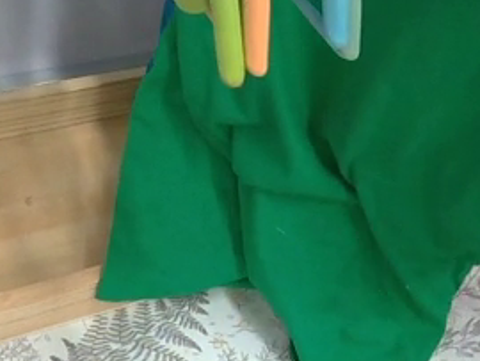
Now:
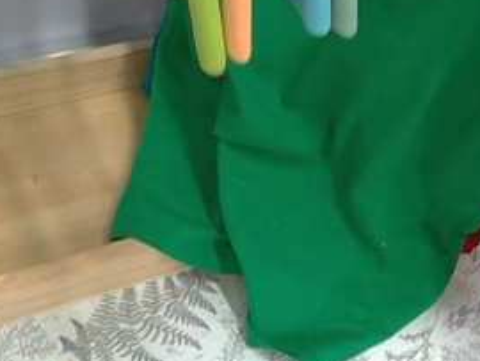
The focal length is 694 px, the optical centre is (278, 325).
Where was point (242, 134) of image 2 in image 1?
[235, 157]
